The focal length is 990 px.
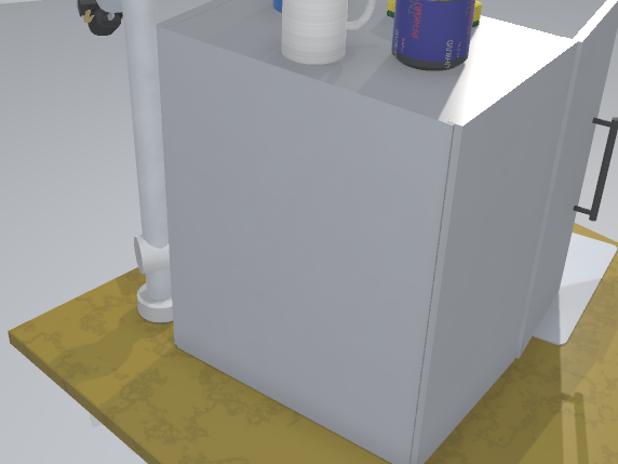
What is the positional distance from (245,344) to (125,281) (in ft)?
1.056

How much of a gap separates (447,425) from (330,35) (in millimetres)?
535

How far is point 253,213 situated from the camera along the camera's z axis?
120.9cm

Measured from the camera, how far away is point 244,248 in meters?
1.248

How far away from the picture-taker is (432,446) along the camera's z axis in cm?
126.5

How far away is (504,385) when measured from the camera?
54.91 inches

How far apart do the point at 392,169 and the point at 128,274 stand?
673 mm

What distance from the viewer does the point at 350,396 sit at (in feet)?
4.101

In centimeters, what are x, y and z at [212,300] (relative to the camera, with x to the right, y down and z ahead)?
(-13.1, 9.2, 133.5)

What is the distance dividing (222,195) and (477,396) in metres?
0.449

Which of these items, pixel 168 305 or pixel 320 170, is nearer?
pixel 320 170

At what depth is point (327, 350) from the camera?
123.8cm

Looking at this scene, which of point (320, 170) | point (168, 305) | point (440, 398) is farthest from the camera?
point (168, 305)

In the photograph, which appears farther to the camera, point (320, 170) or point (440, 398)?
point (440, 398)

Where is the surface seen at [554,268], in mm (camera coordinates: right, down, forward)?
(366, 55, 1478)

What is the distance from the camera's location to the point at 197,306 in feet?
4.469

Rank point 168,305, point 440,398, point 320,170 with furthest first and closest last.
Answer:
point 168,305
point 440,398
point 320,170

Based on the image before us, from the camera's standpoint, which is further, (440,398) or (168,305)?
(168,305)

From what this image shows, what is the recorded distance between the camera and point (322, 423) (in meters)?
1.309

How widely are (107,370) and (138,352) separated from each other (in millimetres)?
57

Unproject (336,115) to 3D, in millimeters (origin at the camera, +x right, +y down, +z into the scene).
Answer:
(29, -125, 1062)

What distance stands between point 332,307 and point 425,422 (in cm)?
18.1

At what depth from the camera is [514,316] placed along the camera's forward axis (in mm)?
1359
